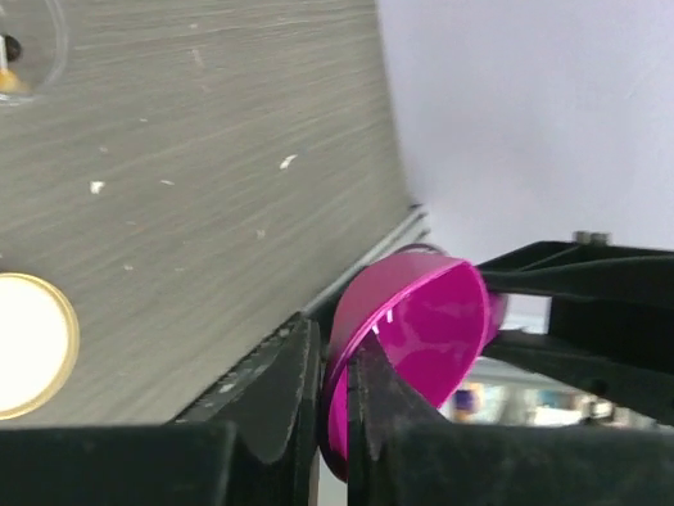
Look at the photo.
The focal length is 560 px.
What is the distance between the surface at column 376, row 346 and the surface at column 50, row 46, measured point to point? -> 0.346 meters
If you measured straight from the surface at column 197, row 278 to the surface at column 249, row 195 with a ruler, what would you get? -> 0.102 meters
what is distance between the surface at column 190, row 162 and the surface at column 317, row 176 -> 0.198 meters
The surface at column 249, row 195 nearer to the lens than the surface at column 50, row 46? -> no
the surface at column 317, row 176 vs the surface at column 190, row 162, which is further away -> the surface at column 317, row 176
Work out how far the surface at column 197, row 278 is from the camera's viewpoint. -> 0.471 meters
